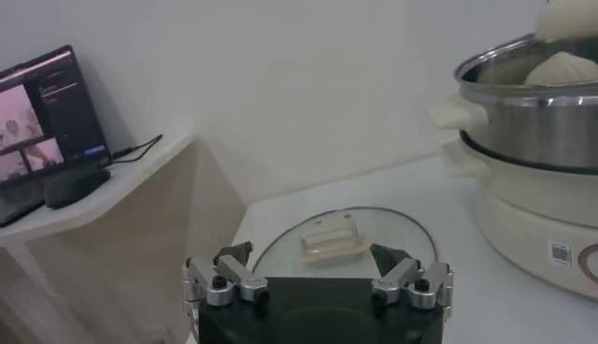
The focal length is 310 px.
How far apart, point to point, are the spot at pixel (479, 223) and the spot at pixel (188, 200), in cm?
63.7 cm
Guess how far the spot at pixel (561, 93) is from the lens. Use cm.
23.3 cm
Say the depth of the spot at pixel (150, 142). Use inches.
27.1 in
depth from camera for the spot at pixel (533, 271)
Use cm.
33.0 cm
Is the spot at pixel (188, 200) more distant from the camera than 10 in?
yep
